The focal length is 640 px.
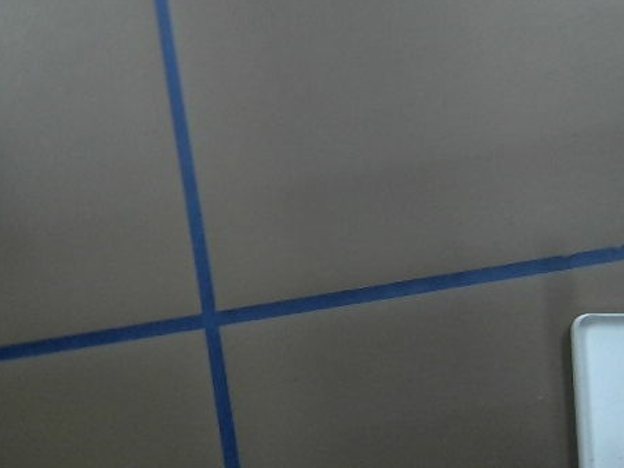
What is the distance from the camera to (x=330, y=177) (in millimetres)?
431

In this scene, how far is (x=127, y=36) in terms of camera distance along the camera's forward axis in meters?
0.446

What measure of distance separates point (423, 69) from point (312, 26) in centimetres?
8.2

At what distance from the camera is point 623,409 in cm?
41.0

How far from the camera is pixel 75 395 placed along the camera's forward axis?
1.389ft

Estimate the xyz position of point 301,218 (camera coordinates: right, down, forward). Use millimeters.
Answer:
(-7, -10, 429)

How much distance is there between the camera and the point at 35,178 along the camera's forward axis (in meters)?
0.438

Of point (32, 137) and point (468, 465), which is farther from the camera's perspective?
point (32, 137)

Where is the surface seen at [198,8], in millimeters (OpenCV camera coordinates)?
(-80, -159, 445)

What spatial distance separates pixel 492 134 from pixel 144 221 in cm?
24.1

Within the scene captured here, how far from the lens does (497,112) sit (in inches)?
16.96

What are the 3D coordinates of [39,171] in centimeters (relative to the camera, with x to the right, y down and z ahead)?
(-18.9, -4.3, 43.8)

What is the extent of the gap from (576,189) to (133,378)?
0.316 metres

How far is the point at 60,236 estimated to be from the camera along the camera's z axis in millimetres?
434

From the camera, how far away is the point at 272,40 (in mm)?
441

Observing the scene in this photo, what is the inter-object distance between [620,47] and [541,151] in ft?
0.294

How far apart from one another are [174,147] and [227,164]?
0.039m

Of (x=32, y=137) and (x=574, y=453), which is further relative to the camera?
(x=32, y=137)

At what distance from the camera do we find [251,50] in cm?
44.1

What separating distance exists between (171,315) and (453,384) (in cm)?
18.8
